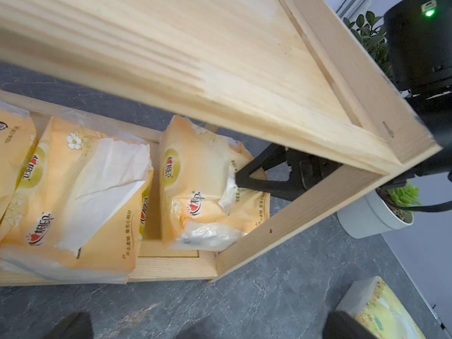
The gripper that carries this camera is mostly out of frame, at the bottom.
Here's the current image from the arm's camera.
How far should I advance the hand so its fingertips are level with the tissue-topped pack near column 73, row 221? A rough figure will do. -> 9 cm more.
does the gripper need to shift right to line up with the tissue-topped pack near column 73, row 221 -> no
